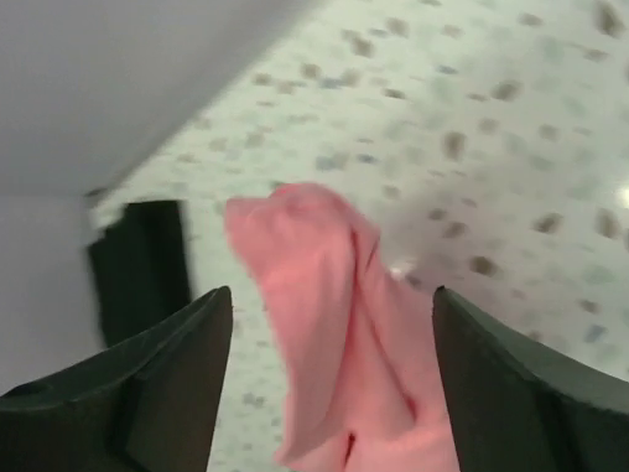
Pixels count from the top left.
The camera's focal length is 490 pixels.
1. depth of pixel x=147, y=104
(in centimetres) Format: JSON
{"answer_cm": 66.9}
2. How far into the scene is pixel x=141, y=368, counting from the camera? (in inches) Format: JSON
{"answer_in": 3.4}
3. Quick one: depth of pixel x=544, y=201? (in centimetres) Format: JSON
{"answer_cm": 35.6}
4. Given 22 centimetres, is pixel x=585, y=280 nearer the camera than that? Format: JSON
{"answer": false}
